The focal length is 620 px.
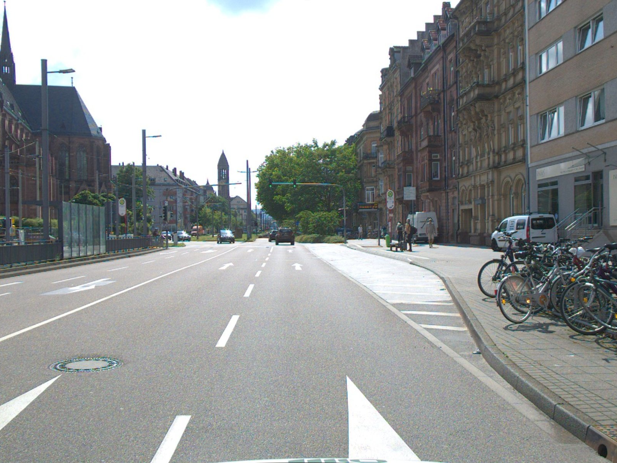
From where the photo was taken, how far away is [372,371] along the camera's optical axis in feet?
22.5

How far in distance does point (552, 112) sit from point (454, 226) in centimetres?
1901

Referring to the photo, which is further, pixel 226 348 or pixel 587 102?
pixel 587 102

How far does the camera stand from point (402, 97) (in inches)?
2748

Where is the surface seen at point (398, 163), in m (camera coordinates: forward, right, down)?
(65.33, 9.49, -6.83)

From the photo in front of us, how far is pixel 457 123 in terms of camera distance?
1899 inches

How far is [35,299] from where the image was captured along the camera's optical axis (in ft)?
46.1

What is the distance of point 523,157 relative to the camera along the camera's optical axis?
35573 mm

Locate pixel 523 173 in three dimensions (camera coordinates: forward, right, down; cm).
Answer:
(3586, 1238, -319)

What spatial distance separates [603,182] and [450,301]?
58.2 ft

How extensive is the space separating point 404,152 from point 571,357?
57948 mm

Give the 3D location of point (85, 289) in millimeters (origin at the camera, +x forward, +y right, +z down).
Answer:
(15942, -5715, 1417)

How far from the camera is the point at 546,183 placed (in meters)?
34.0

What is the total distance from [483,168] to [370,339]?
1381 inches

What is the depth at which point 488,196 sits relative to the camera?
41.0 m

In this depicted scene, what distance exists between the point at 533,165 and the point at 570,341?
28.8 meters

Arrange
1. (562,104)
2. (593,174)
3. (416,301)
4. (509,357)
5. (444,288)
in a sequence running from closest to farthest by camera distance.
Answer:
(509,357)
(416,301)
(444,288)
(593,174)
(562,104)

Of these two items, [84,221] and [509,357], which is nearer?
[509,357]

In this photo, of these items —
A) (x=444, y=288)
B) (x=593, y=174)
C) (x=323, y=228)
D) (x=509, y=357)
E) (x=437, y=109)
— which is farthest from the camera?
(x=323, y=228)

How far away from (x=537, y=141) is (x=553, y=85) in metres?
3.28

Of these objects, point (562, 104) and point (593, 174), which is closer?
point (593, 174)

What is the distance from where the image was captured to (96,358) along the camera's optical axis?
7.27 m

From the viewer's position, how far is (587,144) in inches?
1115
